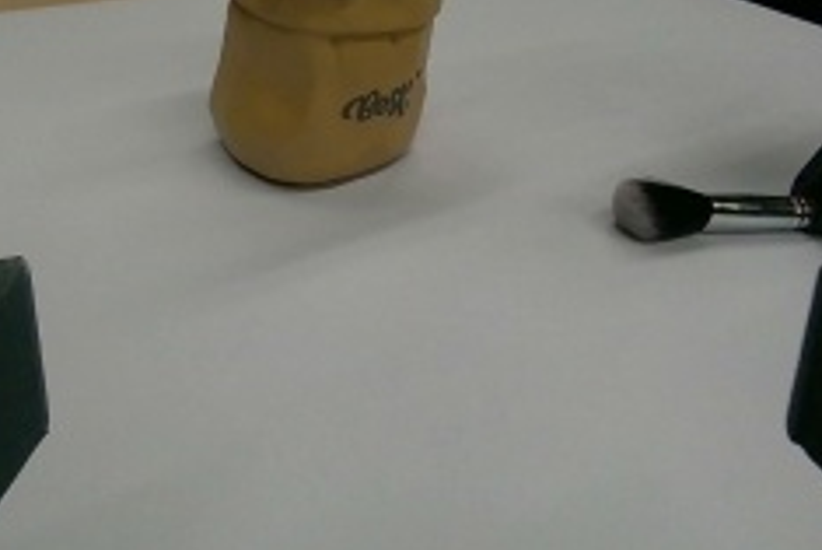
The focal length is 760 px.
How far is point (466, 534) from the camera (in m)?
0.171
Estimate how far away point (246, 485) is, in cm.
17.6
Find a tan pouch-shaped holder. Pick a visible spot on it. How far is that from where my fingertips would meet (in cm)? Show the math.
Where the fingertips would meet: pixel (405, 300), depth ≈ 11.4 cm
Tan pouch-shaped holder: pixel (320, 71), depth ≈ 25.9 cm
Ahead = object depth - fingertip depth = 25.9 - 11.4 = 14.5 cm
Right of the fingertips ≈ -1.7 cm
Down from the fingertips ≈ -6.8 cm
Distance = sqrt(ahead^2 + right^2 + down^2) = sqrt(14.5^2 + (-1.7)^2 + (-6.8)^2) = 16.1 cm
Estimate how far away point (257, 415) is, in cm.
19.4
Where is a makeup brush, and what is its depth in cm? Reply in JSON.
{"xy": [662, 211], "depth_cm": 27.2}
